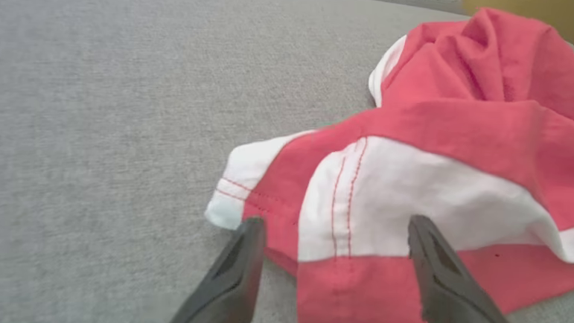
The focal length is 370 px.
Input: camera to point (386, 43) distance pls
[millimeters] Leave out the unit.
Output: 305
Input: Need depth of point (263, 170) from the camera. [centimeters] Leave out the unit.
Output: 14.1
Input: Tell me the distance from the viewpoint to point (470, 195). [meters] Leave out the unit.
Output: 0.122
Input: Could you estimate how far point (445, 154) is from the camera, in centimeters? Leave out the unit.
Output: 12.1
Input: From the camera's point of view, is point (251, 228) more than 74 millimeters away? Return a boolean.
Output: True
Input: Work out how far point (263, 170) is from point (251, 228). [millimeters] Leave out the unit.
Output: 43
